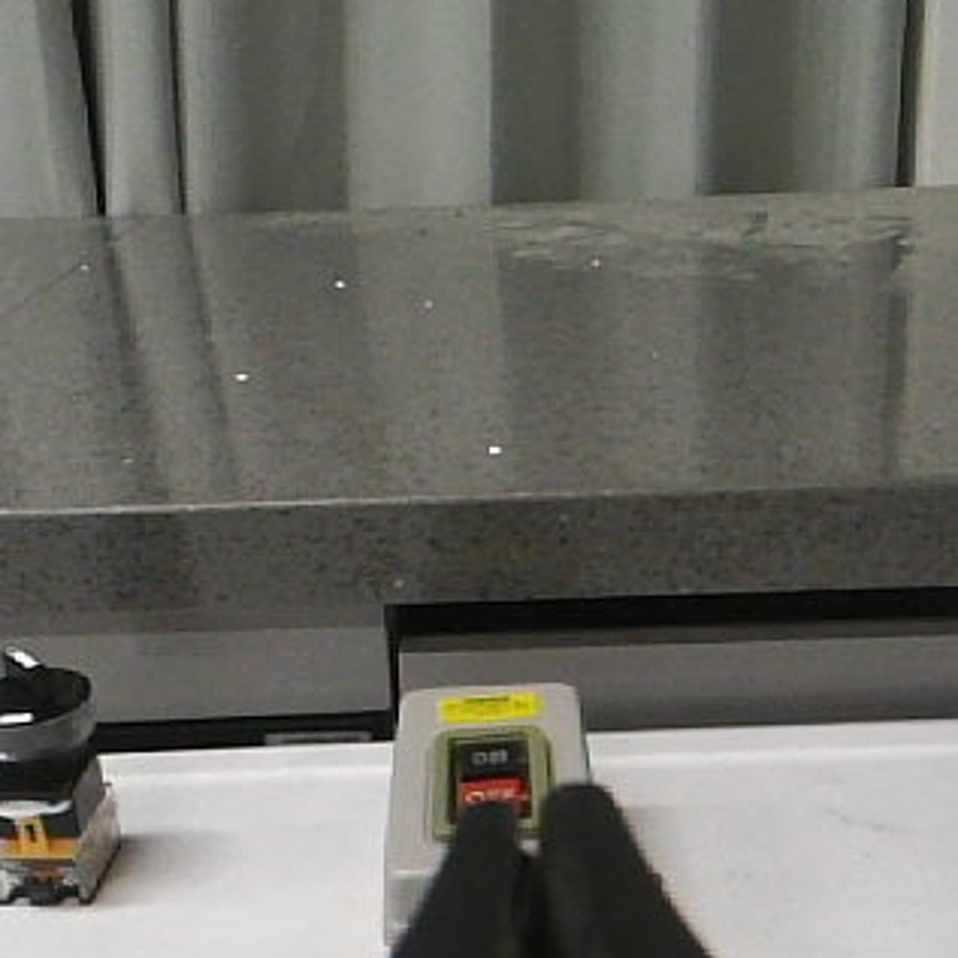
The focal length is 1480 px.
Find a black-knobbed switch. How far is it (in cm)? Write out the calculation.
Location: (40, 781)
Edge pixels: (21, 651), (62, 899)
Apparent size = √((62 − 21)² + (899 − 651)²) = 251 px
Actual size ≈ 7.7 cm
Distance = focal length × actual size ÷ apparent size = 1480 × 7.7 ÷ 251 = 45.4 cm
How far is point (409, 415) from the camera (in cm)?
61.1
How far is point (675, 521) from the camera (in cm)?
51.6
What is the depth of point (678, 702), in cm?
55.5
